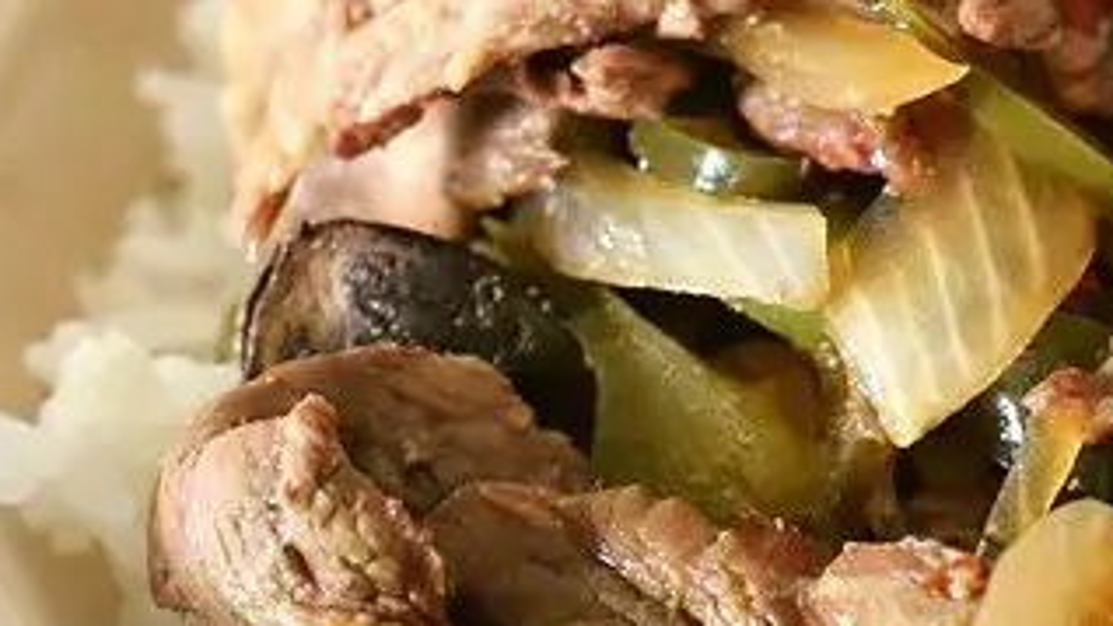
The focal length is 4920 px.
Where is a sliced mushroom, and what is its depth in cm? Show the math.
Position in the image: (414, 309)
Endpoints: (264, 274), (582, 354)
Size in pixels = √((582 − 264)² + (354 − 274)²) = 328 px
Real size ≈ 2.9 cm
Depth = focal length × real size / size in pixels = 4920 × 2.9 / 328 = 43.5 cm
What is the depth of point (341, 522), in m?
0.398
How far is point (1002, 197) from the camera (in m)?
0.422
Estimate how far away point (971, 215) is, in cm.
42.0
